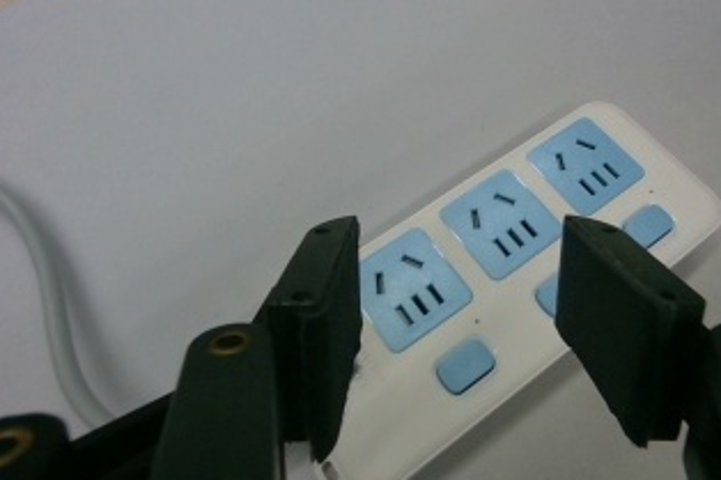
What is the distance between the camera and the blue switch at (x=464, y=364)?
Along the camera's viewing axis, the blue switch at (x=464, y=364) is 161 mm out.
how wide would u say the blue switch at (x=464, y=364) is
The real width of the blue switch at (x=464, y=364) is roughly 13 mm.
